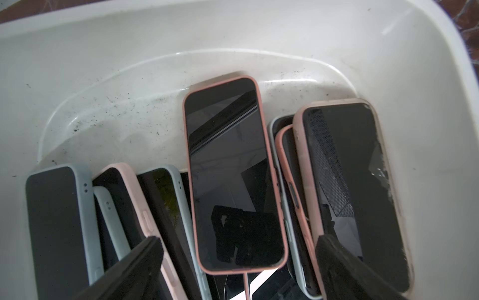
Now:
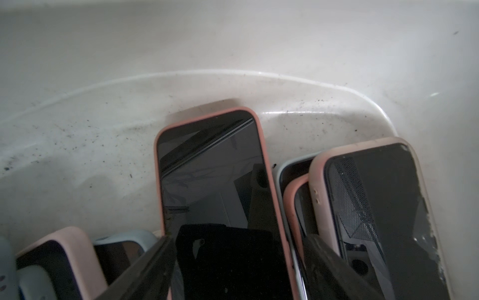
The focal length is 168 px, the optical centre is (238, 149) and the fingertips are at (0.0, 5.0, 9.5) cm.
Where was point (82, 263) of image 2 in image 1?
[131, 183]
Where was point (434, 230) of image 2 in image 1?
[386, 166]
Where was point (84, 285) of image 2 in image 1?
[134, 197]
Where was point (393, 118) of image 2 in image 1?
[353, 81]
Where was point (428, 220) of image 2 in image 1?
[382, 159]
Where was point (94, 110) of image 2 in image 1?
[133, 85]
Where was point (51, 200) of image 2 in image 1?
[104, 151]
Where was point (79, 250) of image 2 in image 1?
[129, 174]
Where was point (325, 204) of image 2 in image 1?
[303, 138]
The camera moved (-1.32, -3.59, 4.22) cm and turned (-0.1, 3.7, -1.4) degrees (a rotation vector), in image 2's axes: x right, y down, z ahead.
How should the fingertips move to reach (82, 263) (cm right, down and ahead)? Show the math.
Same point in image 1: (131, 183)
Lens distortion: small
With the camera's turn undone = (131, 183) rotated by (0.1, -3.7, 1.4) degrees = (114, 181)
Shift in y = 181 - 263 = -82 px
Pixels from centre = 181 - 149 = 32 px
Depth = (focal length * move down - pixels from centre * move ahead) / shift = (168 * (-3.59) - 32 * 4.22) / (-82) = (-603.12 - 135.04) / (-82) = -738.16 / (-82) = 9.0 cm
Right of the camera: about -8.4 cm
Down from the camera: about 5.7 cm
From the fingertips = (right, down, depth) - fingertips = (-8.4, 5.7, 9.0) - (0.0, 5.0, 9.5) = (-8.4, 0.7, -0.5) cm
If I closed now, would that point be between the fingertips? no
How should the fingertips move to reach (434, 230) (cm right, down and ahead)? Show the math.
Same point in image 1: (386, 166)
Lens distortion: small
With the camera's turn undone = (386, 166) rotated by (0.1, -3.7, 1.4) degrees = (367, 168)
Shift in x = 367 - 434 = -67 px
Pixels from centre = 367 - 238 = 129 px
Depth = (focal length * move right - pixels from centre * move ahead) / shift = (168 * (-1.32) - 129 * 4.22) / (-67) = (-221.76 - 544.38) / (-67) = -766.14 / (-67) = 11.4 cm
Right of the camera: about 13.4 cm
Down from the camera: about 5.1 cm
From the fingertips = (right, down, depth) - fingertips = (13.4, 5.1, 11.4) - (0.0, 5.0, 9.5) = (13.4, 0.1, 1.9) cm
If I closed now, would that point be between the fingertips? no
